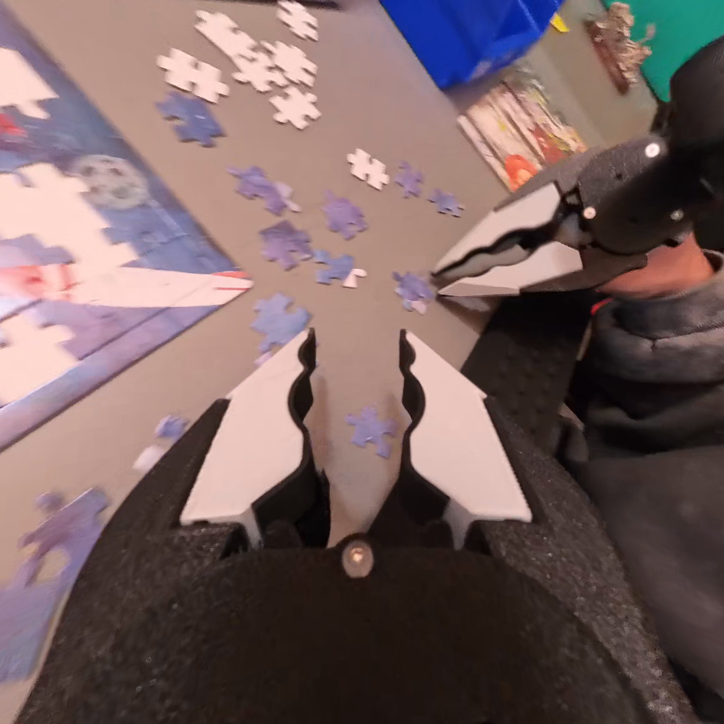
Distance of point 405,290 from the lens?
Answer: Approx. 25.8 cm
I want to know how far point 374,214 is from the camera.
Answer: Approx. 26.0 cm
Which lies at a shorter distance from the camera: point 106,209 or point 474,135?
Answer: Point 106,209
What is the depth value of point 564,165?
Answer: Approx. 21.2 cm
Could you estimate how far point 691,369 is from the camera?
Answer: Approx. 25.9 cm
